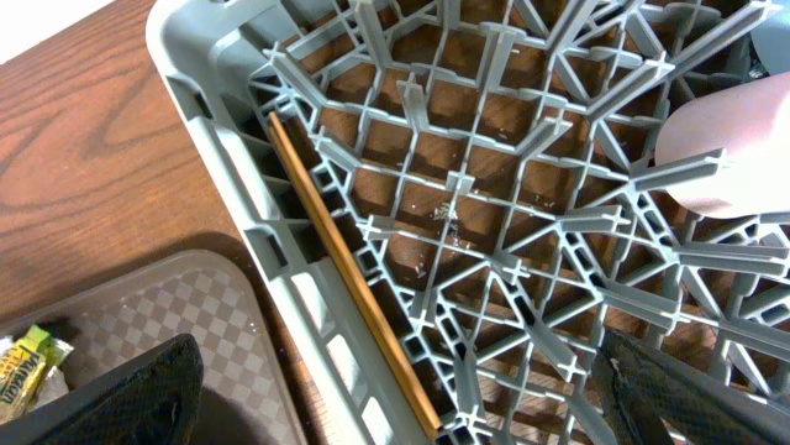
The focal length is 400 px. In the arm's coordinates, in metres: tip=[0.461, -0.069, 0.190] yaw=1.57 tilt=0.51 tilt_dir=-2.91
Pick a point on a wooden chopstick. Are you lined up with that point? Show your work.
Wooden chopstick: pixel (327, 230)
Where the gripper would land: (426, 291)
Gap right in the image ~ -0.067 m
Gap up in the image ~ 0.041 m
Image right, in the arm's axes = (cos(yaw), sin(yaw)) = (cos(1.57), sin(1.57)) = (0.001, 1.000)
Image up, in the arm's axes = (-sin(yaw), cos(yaw)) = (-1.000, 0.001)
Move = gap right * image right + gap up * image up = -0.067 * (0.001, 1.000) + 0.041 * (-1.000, 0.001) = (-0.041, -0.067) m
New position = tip + move = (0.461, -0.069) + (-0.041, -0.067) = (0.420, -0.136) m
Distance to move = sqrt((-0.041)**2 + (-0.067)**2) = 0.079 m
Lined up (within 0.02 m)? 0.079 >= 0.02, so no
